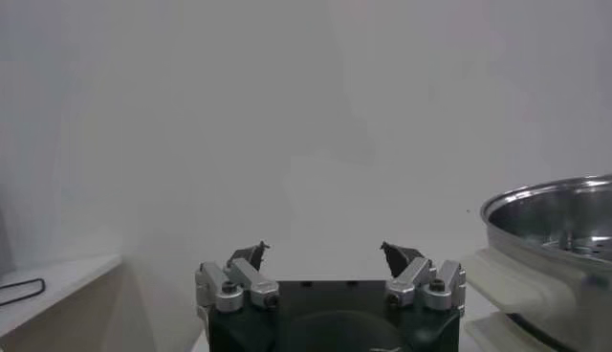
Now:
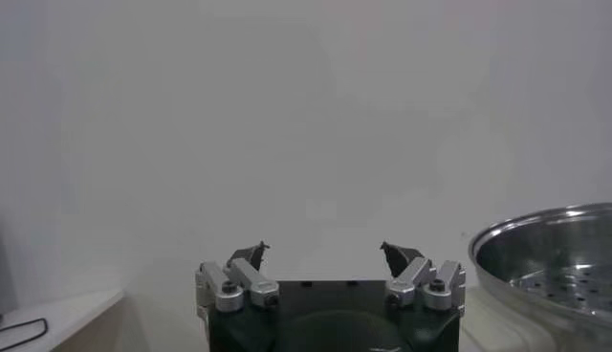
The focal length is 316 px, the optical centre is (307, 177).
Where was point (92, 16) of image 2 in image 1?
out of view
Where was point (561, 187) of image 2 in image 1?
[576, 168]
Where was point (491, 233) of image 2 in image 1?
[506, 199]
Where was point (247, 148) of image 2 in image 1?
[251, 115]
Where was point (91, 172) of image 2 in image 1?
[91, 135]
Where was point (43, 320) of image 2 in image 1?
[41, 280]
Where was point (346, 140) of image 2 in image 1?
[354, 109]
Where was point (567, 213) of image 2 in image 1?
[586, 183]
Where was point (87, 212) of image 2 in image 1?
[86, 176]
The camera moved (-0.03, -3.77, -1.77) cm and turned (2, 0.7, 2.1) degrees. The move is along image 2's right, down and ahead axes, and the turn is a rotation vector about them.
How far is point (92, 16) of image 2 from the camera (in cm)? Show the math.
Same point in image 1: out of view, so can't triangulate
Depth by eye ≈ 61.0 cm
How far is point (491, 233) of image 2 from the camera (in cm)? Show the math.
Same point in image 1: (506, 199)
Lens distortion: small
Corrected for the turn = (506, 199) rotated by (-2, -0.7, -2.1) degrees = (502, 203)
Shift in y = 203 - 233 = -30 px
Pixels from centre = 203 - 177 = 26 px
Depth = (focal length × move down - pixels from centre × move ahead) / shift = (316 × (-3.77) - 26 × (-1.77)) / (-30) = (-1191.32 - (-46.02)) / (-30) = -1145.3 / (-30) = 38.2 cm
